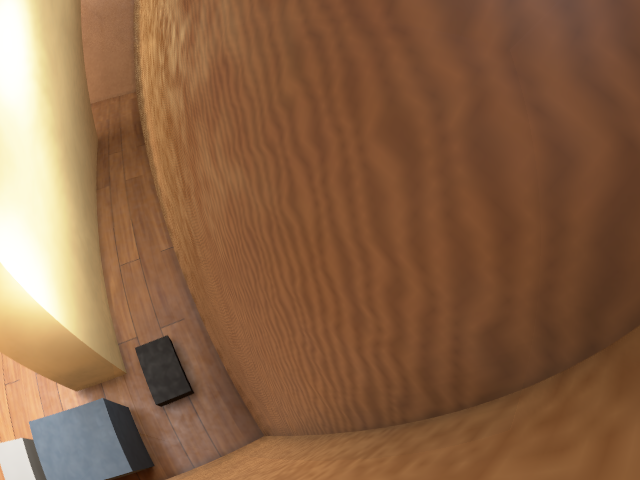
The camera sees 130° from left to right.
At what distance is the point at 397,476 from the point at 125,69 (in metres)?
3.804

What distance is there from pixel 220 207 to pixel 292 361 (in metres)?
0.136

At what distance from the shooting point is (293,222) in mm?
123

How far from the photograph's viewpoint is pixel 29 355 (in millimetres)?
499

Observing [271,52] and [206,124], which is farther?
[206,124]

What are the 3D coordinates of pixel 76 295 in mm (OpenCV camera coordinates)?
(-876, 200, 730)

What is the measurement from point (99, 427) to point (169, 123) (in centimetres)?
100.3

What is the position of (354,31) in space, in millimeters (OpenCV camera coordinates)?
(9, -56, 61)

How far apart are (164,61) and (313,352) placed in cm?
44.3

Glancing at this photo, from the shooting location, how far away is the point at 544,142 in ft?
0.119

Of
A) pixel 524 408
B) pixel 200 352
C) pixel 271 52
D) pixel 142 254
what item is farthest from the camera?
pixel 142 254

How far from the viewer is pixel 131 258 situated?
1.323 meters

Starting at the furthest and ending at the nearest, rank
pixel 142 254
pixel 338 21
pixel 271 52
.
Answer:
pixel 142 254
pixel 271 52
pixel 338 21

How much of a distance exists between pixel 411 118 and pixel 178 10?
1.025 ft

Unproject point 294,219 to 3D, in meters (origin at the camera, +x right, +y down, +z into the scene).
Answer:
(-0.011, -0.009, 0.121)

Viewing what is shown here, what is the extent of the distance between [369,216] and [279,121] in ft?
0.187

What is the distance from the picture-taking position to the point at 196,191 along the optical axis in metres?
0.303

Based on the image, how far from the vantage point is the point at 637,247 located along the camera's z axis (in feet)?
0.083

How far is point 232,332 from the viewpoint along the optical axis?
41.7 centimetres

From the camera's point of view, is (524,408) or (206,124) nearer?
(524,408)

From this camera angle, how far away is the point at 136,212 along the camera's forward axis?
152.5cm

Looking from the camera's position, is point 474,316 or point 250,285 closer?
point 474,316

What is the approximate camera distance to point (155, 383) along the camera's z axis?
0.913m
